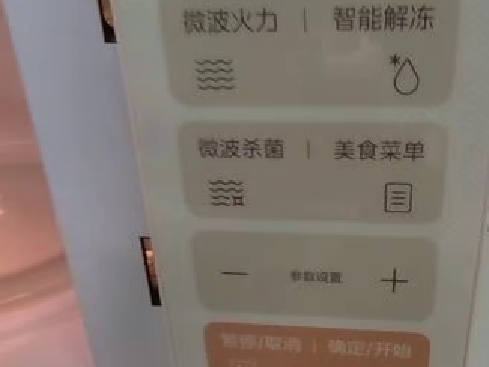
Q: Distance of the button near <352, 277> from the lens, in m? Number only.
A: 0.141
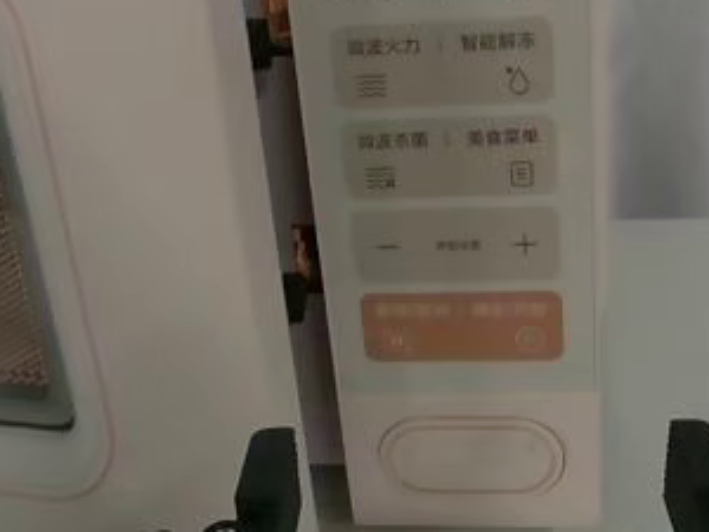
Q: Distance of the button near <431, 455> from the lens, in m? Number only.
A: 0.288
